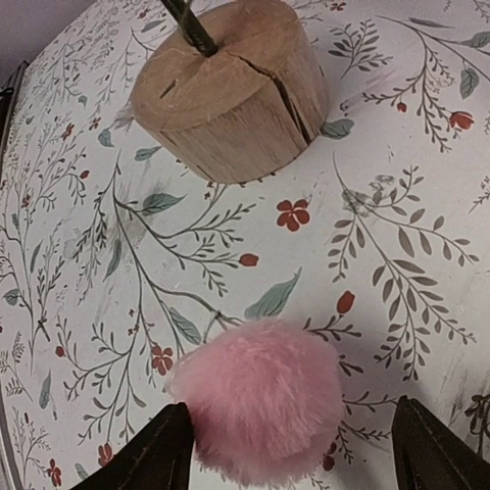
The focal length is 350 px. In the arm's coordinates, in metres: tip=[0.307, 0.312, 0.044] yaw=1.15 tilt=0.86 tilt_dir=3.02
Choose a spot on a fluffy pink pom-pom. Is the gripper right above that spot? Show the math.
Fluffy pink pom-pom: at (259, 398)
Spot straight below the gripper: (291, 421)
Error right in the image ≈ -0.006 m
Error up in the image ≈ 0.007 m
Image right, in the arm's axes = (cos(yaw), sin(yaw)) = (cos(1.15), sin(1.15)) = (0.408, 0.913)
Image up, in the arm's axes = (-sin(yaw), cos(yaw)) = (-0.913, 0.408)
Move = error right × image right + error up × image up = -0.006 × (0.408, 0.913) + 0.007 × (-0.913, 0.408) = (-0.009, -0.003) m
New position = tip + move = (0.307, 0.312) + (-0.009, -0.003) = (0.298, 0.309) m
Distance to move = √((-0.009)² + (-0.003)²) = 0.009 m
Lined up (within 0.02 m)? 0.009 < 0.02, so yes
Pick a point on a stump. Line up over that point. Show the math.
Stump: at (229, 87)
Spot straight below the gripper: (291, 421)
Error right in the image ≈ -0.018 m
Error up in the image ≈ 0.122 m
Image right, in the arm's axes = (cos(yaw), sin(yaw)) = (cos(1.15), sin(1.15)) = (0.408, 0.913)
Image up, in the arm's axes = (-sin(yaw), cos(yaw)) = (-0.913, 0.408)
Move = error right × image right + error up × image up = -0.018 × (0.408, 0.913) + 0.122 × (-0.913, 0.408) = (-0.119, 0.033) m
New position = tip + move = (0.307, 0.312) + (-0.119, 0.033) = (0.188, 0.345) m
Distance to move = √((-0.119)² + 0.033²) = 0.123 m
Lined up already (within 0.02 m)? 0.123 ≥ 0.02, so no
